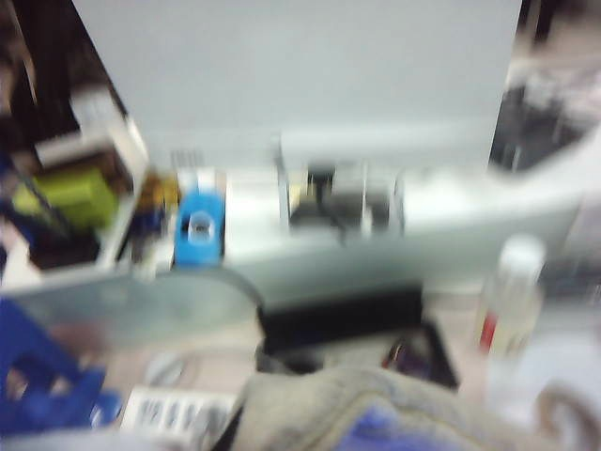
How far from the spot at <54, 212> is the spot at <207, 26>? Give it in inches.
A string stretched from the spot at <207, 26> to the spot at <54, 212> would measure 14.0 inches.

What's the depth to the spot at <207, 26>? Give it in inches.
Along the camera's viewing axis, the spot at <207, 26> is 21.0 inches out.

Measure the spot at <139, 259> to the spot at <132, 431>, straight line. Give it in inches.
The vector from the spot at <139, 259> to the spot at <132, 431> has a length of 12.5 inches.

